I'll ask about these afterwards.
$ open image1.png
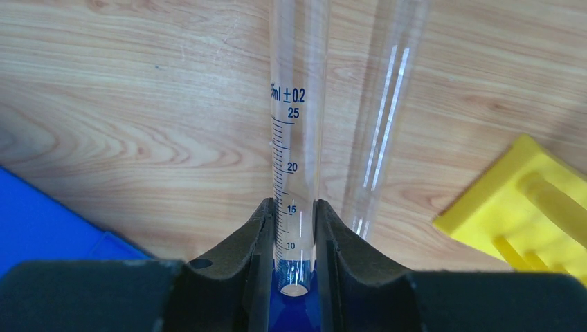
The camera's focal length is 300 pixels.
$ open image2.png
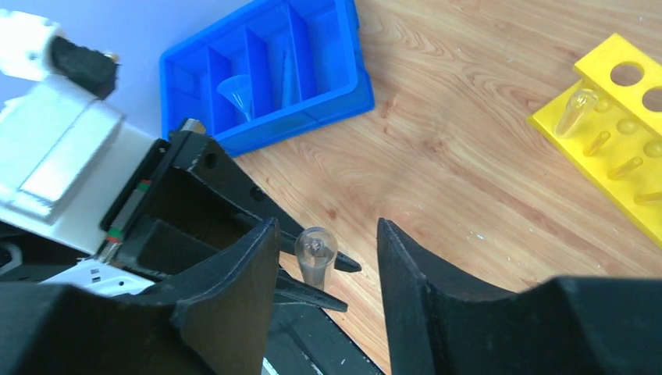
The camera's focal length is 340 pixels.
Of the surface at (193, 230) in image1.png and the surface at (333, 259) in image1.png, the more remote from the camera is the surface at (193, 230) in image1.png.
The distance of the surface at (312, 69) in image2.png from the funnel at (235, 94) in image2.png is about 13.2 centimeters.
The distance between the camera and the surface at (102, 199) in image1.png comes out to 18.6 centimeters.
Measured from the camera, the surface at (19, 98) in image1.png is 15.0 centimeters away.
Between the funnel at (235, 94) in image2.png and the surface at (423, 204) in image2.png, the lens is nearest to the surface at (423, 204) in image2.png.
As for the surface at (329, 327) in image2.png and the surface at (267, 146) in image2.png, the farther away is the surface at (267, 146) in image2.png.
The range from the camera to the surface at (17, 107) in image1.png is 15.3 centimeters.
